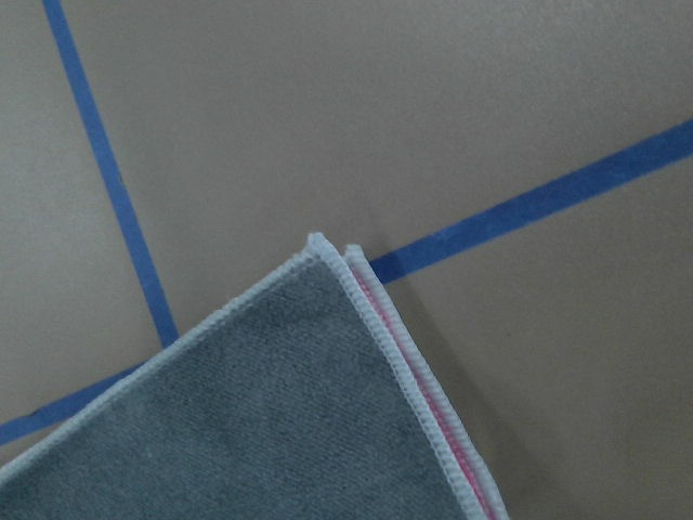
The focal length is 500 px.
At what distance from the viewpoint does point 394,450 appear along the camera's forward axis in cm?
17.6

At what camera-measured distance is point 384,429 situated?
0.177 metres

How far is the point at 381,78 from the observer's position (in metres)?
0.182

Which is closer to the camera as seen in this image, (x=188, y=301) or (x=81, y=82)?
(x=188, y=301)

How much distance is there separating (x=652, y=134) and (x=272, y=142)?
13.1cm

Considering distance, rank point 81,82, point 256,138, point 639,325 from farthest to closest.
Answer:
point 81,82 > point 256,138 > point 639,325

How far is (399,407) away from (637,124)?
0.120 m

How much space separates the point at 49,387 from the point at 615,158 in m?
0.261

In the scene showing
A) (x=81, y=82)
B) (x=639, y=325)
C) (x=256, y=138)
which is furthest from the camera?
(x=81, y=82)

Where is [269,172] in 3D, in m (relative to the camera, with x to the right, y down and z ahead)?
(-0.031, -0.034, 0.199)

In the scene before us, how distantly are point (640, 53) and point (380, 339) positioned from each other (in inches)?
4.85

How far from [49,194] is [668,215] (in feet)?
0.847

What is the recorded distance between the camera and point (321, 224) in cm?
19.1

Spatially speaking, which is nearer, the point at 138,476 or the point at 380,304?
the point at 380,304

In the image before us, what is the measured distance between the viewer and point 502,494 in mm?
168

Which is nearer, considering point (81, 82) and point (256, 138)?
point (256, 138)

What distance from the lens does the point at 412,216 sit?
0.179m

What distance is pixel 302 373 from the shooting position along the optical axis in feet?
0.624

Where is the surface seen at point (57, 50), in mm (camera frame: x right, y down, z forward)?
(-138, -100, 238)

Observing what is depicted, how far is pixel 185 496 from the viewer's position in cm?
20.9

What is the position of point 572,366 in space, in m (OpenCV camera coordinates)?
(0.073, 0.035, 0.161)

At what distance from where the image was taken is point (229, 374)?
0.201 metres

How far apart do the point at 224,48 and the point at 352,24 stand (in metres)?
0.056
